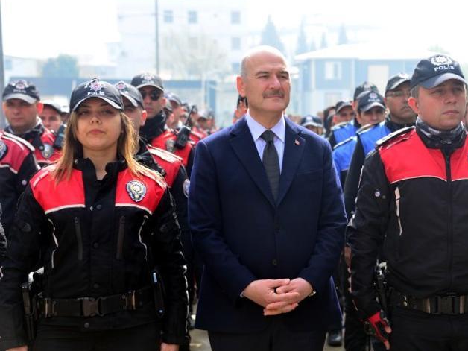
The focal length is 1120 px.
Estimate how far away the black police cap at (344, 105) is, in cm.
1030.0
